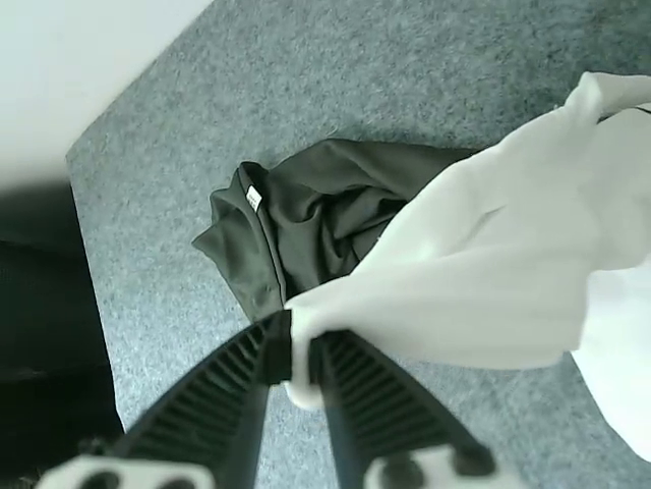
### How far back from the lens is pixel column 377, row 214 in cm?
31.2

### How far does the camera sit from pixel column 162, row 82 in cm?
47.4

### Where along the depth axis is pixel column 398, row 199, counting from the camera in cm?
29.8

